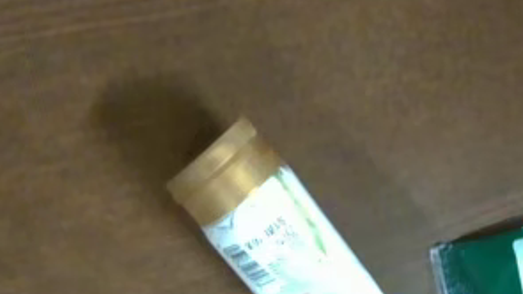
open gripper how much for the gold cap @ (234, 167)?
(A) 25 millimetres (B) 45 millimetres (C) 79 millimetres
A
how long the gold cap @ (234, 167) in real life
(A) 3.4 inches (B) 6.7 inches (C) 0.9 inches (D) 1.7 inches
D
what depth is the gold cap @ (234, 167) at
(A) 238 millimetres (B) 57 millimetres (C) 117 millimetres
A
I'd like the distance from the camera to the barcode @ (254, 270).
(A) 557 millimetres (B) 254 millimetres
B
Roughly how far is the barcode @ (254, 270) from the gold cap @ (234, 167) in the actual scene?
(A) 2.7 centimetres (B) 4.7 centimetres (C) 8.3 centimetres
B
